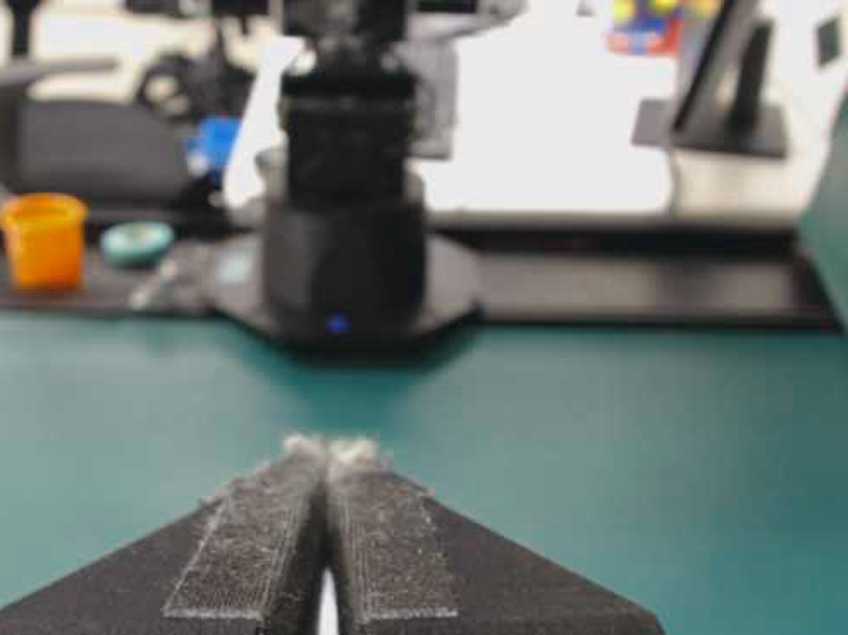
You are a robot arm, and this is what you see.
From this vantage point, how far off is the orange cup at (x=45, y=238) (cm)? Format: JSON
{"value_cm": 83}
Measure the width of the orange cup at (x=45, y=238) from the image. Answer in cm. Format: JSON
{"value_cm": 6}
